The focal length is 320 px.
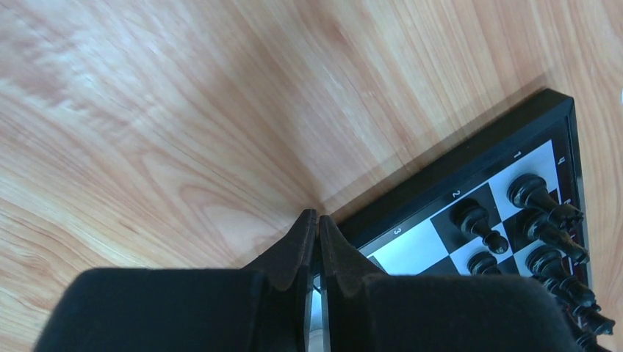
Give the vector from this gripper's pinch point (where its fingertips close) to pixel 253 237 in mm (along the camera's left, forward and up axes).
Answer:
(29, 1, -9)

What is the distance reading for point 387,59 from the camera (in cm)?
12.2

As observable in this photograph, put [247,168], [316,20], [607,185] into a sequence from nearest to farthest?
[316,20] → [247,168] → [607,185]

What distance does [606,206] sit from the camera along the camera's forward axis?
8.24 inches

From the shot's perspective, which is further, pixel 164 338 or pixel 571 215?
pixel 571 215

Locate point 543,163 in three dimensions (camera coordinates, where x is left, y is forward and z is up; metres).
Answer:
(-0.109, 0.152, 0.008)

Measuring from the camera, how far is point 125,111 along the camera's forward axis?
0.109m

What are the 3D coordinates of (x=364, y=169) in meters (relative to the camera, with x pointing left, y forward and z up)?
(-0.022, 0.146, 0.004)

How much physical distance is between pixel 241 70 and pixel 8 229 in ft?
0.356

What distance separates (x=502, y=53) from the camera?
13.2 cm

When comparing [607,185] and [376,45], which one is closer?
[376,45]

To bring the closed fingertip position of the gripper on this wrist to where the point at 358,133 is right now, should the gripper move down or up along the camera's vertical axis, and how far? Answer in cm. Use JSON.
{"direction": "up", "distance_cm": 3.8}

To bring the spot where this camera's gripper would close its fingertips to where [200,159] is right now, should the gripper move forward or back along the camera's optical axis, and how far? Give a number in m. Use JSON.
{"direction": "back", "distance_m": 0.025}

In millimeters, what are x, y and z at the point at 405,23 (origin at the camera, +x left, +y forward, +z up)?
(-33, 116, 58)

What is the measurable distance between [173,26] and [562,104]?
0.523 feet

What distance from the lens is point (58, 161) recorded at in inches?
4.40

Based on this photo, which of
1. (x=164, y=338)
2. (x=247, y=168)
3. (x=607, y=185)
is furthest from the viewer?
(x=607, y=185)

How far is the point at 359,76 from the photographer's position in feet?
0.403

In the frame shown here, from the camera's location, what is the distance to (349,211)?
0.515ft

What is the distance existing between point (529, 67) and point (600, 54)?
0.038 meters

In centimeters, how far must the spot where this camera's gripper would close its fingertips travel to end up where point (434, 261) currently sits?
7.1

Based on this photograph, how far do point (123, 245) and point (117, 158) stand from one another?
0.042 m

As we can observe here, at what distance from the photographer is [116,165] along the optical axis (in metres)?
0.117

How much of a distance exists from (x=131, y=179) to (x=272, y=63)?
0.070 m

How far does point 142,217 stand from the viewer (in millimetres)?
131

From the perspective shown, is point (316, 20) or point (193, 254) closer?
point (316, 20)

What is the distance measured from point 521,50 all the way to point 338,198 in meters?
0.102
